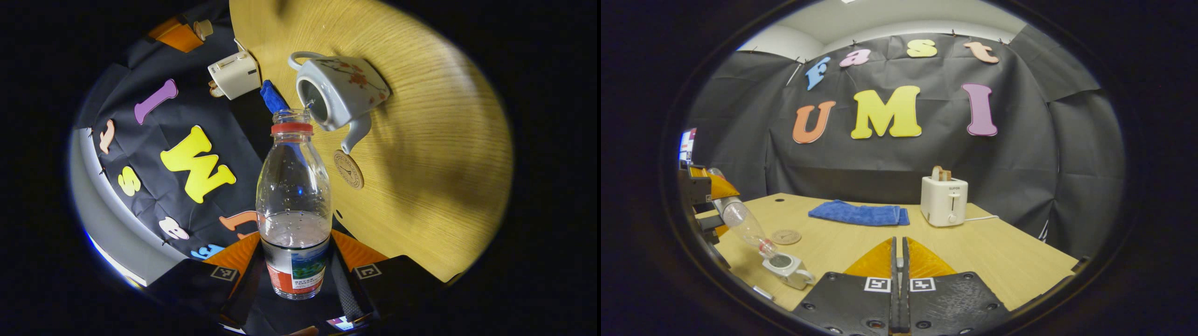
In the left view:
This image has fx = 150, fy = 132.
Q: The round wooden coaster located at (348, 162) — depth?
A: 34.7 centimeters
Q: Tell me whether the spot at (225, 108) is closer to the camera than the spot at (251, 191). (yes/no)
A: yes
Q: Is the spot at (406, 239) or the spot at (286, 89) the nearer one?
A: the spot at (406, 239)
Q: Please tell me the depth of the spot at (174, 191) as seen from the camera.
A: 55.1 centimeters
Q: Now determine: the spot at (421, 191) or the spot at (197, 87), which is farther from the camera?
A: the spot at (197, 87)
